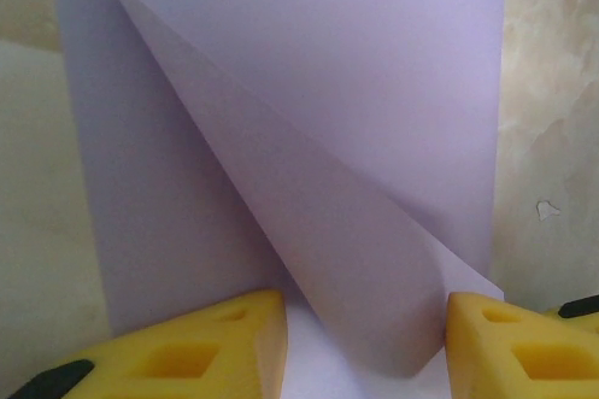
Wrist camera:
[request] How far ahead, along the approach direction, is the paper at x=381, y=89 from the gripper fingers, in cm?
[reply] about 2.9cm
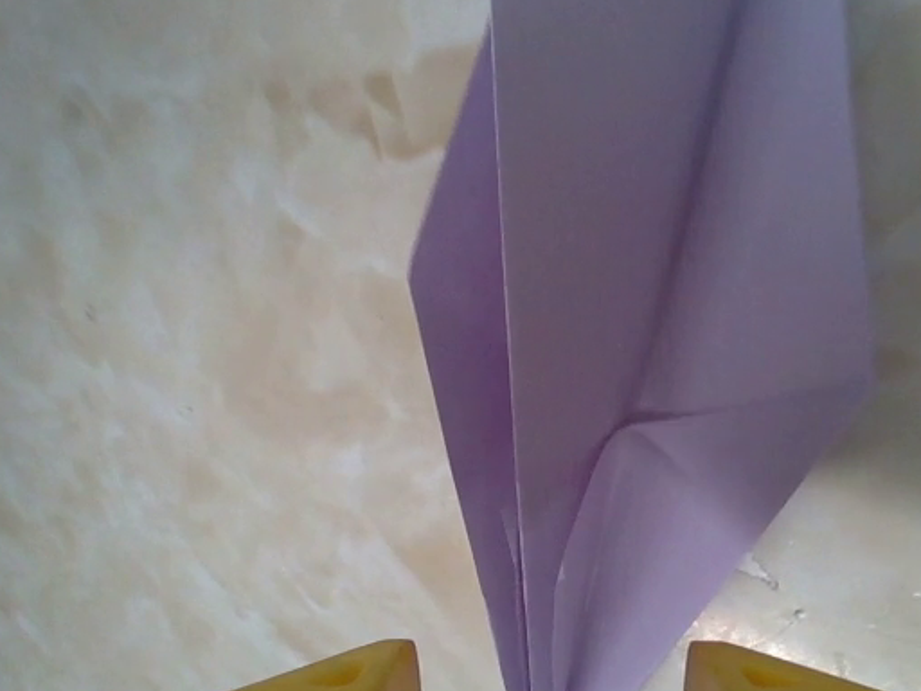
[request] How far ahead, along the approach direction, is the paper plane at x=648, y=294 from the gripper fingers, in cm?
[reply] about 6.9cm
